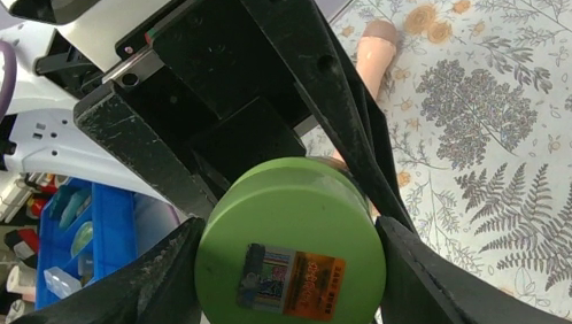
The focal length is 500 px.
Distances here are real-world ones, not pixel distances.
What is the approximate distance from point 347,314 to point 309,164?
4.1 cm

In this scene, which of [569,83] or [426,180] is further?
[426,180]

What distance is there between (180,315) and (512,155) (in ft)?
1.45

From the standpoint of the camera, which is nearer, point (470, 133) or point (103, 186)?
point (470, 133)

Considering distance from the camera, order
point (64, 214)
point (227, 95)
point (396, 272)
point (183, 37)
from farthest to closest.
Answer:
point (64, 214), point (227, 95), point (183, 37), point (396, 272)

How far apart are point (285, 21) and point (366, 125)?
55mm

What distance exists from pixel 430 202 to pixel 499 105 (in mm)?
123

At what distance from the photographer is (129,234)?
87.8cm

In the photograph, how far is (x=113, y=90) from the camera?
0.18 m

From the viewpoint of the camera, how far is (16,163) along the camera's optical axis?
1.587ft

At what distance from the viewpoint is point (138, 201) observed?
942 mm

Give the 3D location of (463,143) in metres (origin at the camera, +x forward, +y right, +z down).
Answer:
(0.519, 0.187, -0.020)

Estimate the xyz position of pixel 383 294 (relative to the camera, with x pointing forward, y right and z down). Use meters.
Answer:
(0.131, 0.026, 0.035)

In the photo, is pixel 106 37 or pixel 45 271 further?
pixel 45 271

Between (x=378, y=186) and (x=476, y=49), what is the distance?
1.387ft

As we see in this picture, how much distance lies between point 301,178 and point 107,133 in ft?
0.31

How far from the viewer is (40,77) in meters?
0.33

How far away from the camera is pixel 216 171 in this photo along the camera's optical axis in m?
0.23

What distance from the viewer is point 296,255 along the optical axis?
4.86 inches

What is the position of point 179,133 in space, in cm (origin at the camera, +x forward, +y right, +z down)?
(22.0, -4.7, -1.2)

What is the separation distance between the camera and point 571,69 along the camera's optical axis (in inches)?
18.41

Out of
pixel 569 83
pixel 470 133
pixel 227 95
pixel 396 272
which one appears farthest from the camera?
pixel 470 133

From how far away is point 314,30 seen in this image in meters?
0.18
